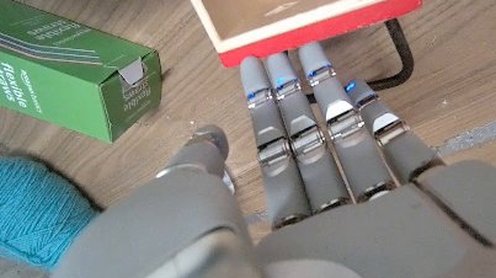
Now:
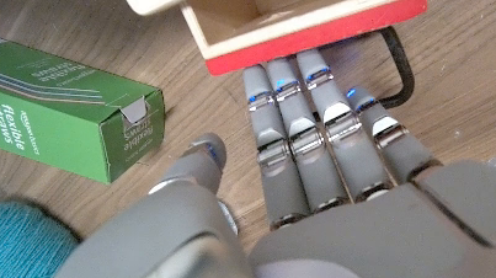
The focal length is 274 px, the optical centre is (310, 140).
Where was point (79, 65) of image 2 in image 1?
[73, 24]
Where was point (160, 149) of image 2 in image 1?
[158, 110]
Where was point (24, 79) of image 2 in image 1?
[20, 37]
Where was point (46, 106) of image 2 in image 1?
[45, 65]
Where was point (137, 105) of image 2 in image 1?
[134, 66]
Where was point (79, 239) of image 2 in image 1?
[84, 194]
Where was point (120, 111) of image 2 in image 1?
[117, 72]
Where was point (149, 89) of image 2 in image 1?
[145, 50]
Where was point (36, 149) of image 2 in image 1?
[38, 107]
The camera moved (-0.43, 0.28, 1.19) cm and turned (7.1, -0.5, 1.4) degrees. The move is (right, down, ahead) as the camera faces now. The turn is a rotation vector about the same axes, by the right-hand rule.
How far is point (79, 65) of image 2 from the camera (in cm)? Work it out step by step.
In image 1: (73, 24)
Lens distortion: small, but non-square pixels can throw off triangulation
Depth by eye ≈ 27.8 cm
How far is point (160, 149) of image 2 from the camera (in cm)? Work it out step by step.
In image 1: (158, 110)
Lens distortion: small
Corrected for the turn = (158, 110) rotated by (-7.1, 0.5, -1.4) degrees = (162, 148)
Parallax in x = 162 - 160 = 2 px, too small to triangulate
Depth by eye ≈ 31.8 cm
